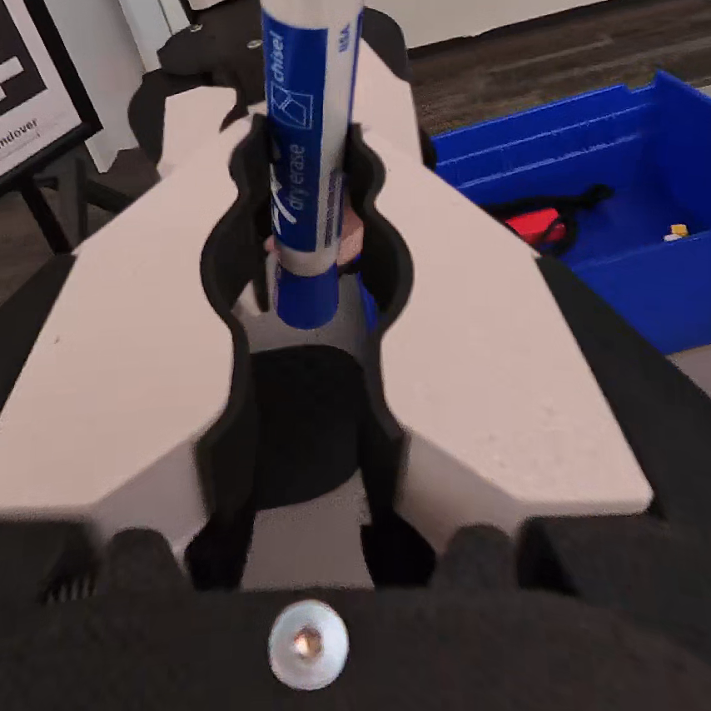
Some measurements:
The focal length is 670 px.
Q: Does pixel (256, 42) sit beyond the 10 cm mark from the camera? (Y/N)
A: Y.
Q: how far pixel (305, 676) from the marker at (302, 157)
Reply in plain English.
A: Straight-line distance, pixel (305, 676) to the marker at (302, 157): 9.0 cm.
Q: Quick one: depth of pixel (478, 476)? Reply in plain English.
A: The depth of pixel (478, 476) is 7.2 cm.
Q: How far from the camera would you say the marker at (302, 157) is? Reply in plain English.
A: The distance from the camera to the marker at (302, 157) comes out to 12.4 cm.
Q: Depth of pixel (81, 51) from the viewer? Reply in plain English.
A: The depth of pixel (81, 51) is 236.8 cm.
Q: Give the 3D distance separating pixel (478, 476) and pixel (85, 252). Reply in plain English.
A: The straight-line distance between pixel (478, 476) and pixel (85, 252) is 6.0 cm.
Q: Could you estimate how far pixel (85, 252) is from the camera? Reply in plain English.
A: Pixel (85, 252) appears at a camera distance of 9.2 cm.
Q: What is the depth value of pixel (571, 30)? Reply in plain English.
A: From the lens, pixel (571, 30) is about 260.4 cm away.
